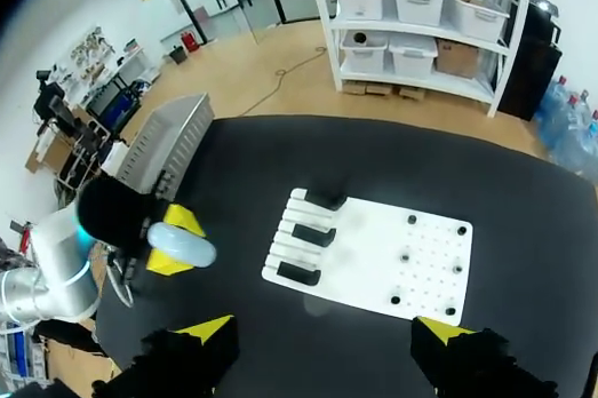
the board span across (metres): 0.158
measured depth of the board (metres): 0.337
